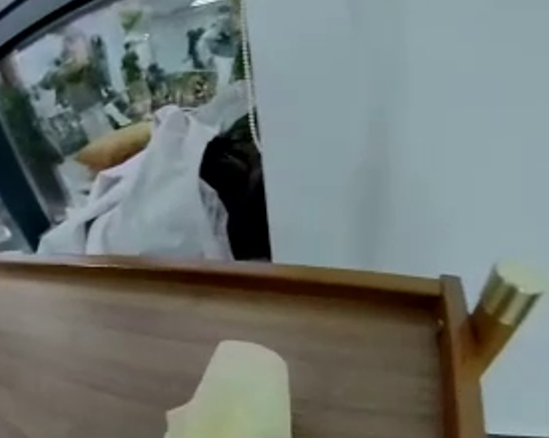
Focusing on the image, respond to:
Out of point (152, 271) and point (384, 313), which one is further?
point (152, 271)

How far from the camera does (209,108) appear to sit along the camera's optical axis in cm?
82.9

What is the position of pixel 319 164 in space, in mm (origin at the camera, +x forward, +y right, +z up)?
(341, 48, 60)

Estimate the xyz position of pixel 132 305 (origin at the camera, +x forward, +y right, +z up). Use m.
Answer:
(0.187, -0.097, -0.055)

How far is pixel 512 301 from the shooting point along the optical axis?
0.366 ft

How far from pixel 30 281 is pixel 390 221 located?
15.27 inches

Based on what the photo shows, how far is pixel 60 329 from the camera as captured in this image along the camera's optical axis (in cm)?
17.5

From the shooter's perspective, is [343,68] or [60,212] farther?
[60,212]

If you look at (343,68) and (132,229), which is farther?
(132,229)

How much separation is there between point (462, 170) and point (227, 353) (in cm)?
31.5

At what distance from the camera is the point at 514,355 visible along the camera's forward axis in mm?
414

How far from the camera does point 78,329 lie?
0.173m

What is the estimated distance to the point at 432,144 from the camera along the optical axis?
30.7 cm

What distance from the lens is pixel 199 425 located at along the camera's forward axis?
91mm

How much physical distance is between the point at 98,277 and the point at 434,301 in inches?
9.37

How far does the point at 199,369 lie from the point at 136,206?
0.346 meters

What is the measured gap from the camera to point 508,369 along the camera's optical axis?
43.0 centimetres
